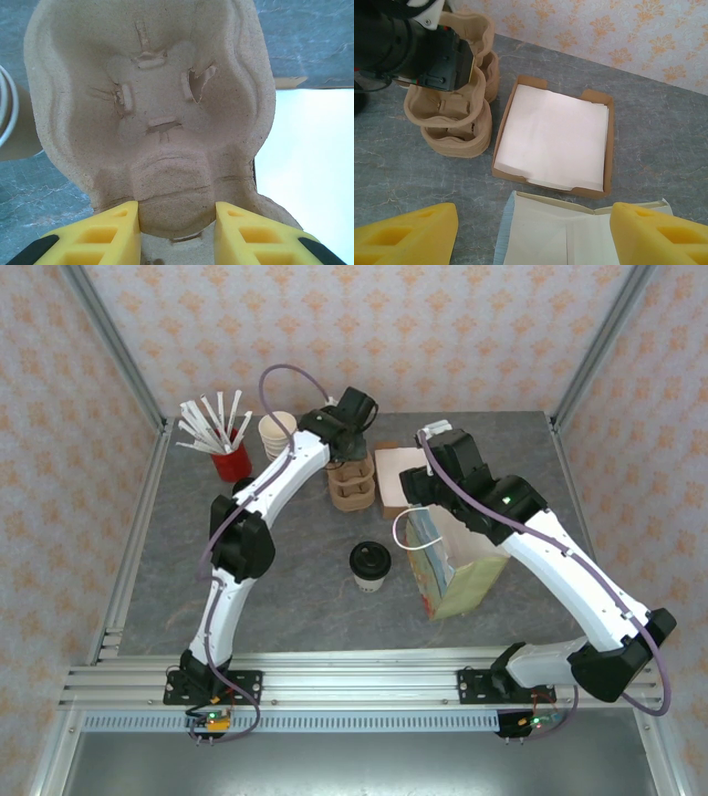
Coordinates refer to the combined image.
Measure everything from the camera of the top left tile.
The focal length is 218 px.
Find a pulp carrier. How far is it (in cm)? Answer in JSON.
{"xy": [149, 99], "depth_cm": 13.2}
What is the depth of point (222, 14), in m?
0.098
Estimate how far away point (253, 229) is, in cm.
7.0
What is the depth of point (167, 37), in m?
0.126
